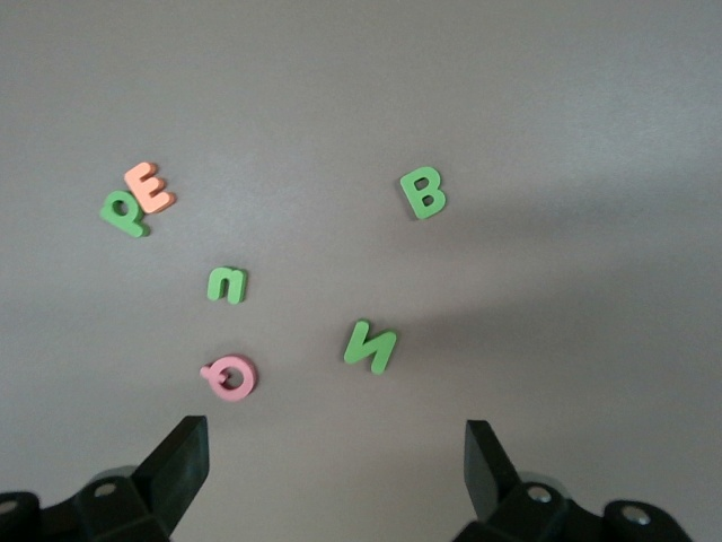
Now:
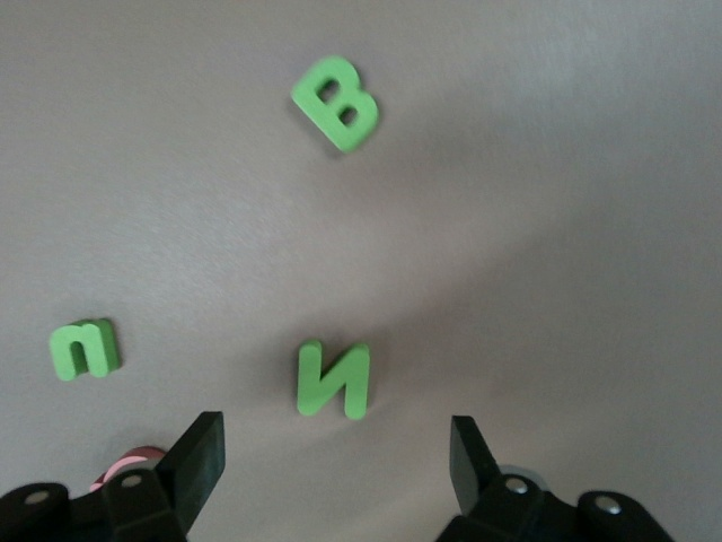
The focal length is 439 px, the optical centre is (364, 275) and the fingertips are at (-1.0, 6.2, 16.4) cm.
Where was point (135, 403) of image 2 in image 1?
[244, 326]
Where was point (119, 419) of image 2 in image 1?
[230, 332]
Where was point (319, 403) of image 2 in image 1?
[357, 358]
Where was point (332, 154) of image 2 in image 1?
[411, 217]
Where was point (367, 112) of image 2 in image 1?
[439, 200]
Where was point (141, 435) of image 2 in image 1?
[240, 346]
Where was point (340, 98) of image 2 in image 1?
[426, 189]
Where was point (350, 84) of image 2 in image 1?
[434, 183]
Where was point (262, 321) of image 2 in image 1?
[338, 299]
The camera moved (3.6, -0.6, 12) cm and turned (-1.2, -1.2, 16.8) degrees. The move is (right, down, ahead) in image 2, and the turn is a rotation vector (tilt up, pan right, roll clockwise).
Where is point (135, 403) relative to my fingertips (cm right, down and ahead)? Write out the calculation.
In image 1: (244, 326)
Lens distortion: small
Corrected for the turn = (244, 326) rotated by (1.2, 1.2, -16.8) degrees = (272, 347)
Shift in x = 272 - 135 = 137 px
Pixels from centre = 272 - 364 = -92 px
Depth = (focal length * move right - pixels from centre * move ahead) / shift = (439 * 3.6 - (-92) * 12) / 137 = (1580.4 - (-1104)) / 137 = 2684.4 / 137 = 19.6 cm
Right of the camera = (x - centre x) * depth / focal length = (135 - 364) * 19.6 / 439 = -10.2 cm
Down from the camera = (y - centre y) * depth / focal length = (403 - 275) * 19.6 / 439 = 5.7 cm
From the fingertips = (right, down, depth) - fingertips = (-10.2, 5.7, 19.6) - (-1.0, 6.2, 16.4) = (-9.2, -0.5, 3.2) cm
Between the fingers? no
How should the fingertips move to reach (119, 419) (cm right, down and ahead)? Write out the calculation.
In image 1: (230, 332)
Lens distortion: small
Corrected for the turn = (230, 332) rotated by (1.2, 1.2, -16.8) degrees = (261, 357)
Shift in x = 261 - 119 = 142 px
Pixels from centre = 261 - 364 = -103 px
Depth = (focal length * move right - pixels from centre * move ahead) / shift = (439 * 3.6 - (-103) * 12) / 142 = (1580.4 - (-1236)) / 142 = 2816.4 / 142 = 19.8 cm
Right of the camera ~ -11.2 cm
Down from the camera ~ 6.6 cm
From the fingertips = (right, down, depth) - fingertips = (-11.2, 6.6, 19.8) - (-1.0, 6.2, 16.4) = (-10.2, 0.4, 3.4) cm
Between the fingers? no
